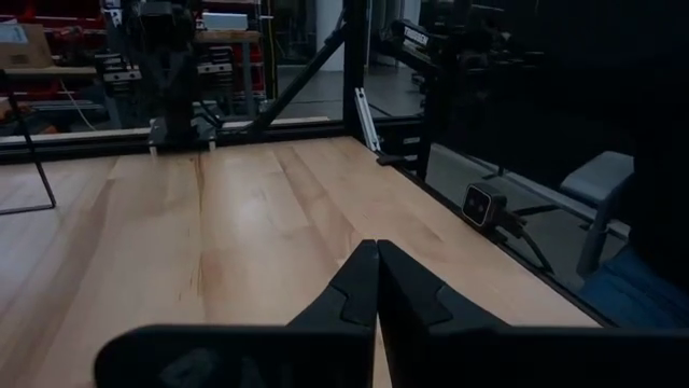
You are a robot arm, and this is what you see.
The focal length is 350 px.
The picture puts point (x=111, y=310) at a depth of 31.3 centimetres.
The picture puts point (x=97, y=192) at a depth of 51.7 centimetres.
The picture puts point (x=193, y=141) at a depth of 69.2 centimetres.
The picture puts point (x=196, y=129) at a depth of 70.8 centimetres.
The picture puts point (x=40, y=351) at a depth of 27.2 centimetres.
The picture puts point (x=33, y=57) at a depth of 207.8 centimetres.
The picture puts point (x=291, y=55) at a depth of 422.5 centimetres.
